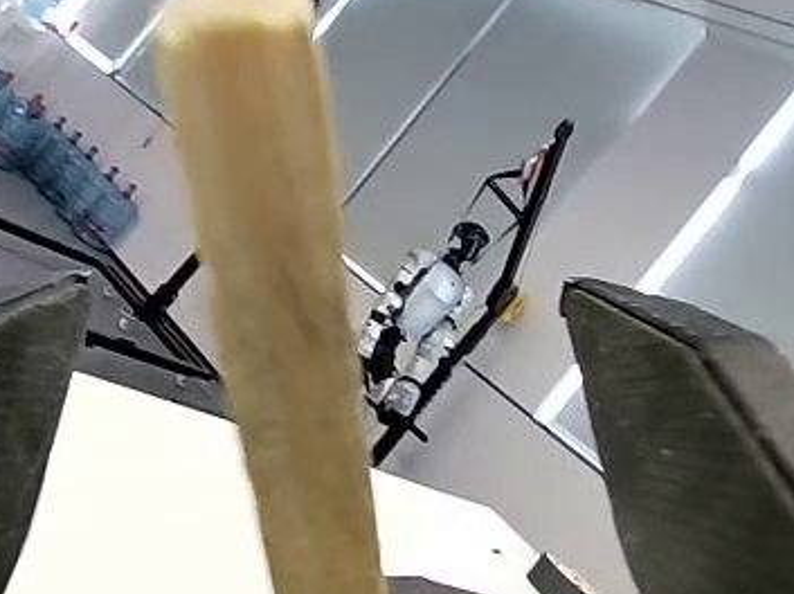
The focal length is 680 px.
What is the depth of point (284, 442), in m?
0.07
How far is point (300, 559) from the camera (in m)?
0.07
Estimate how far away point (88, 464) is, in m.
0.45
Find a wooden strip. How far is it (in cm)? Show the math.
Position in the image: (241, 70)
Edge pixels: (223, 362), (352, 341)
Span in pixels = √((352 - 223)² + (362 - 341)²) = 131 px
True span ≈ 1.3 cm
Distance from the camera = focal length · true span / span in pixels = 680 · 1.3 / 131 = 6.7 cm
